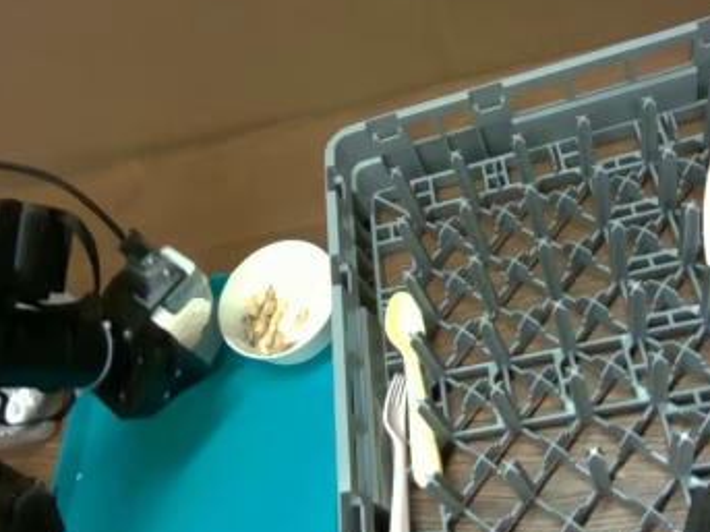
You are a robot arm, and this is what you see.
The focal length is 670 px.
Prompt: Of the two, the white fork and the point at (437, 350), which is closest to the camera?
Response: The white fork, by the look of it.

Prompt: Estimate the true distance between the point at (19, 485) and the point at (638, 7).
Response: About 76.8 cm apart.

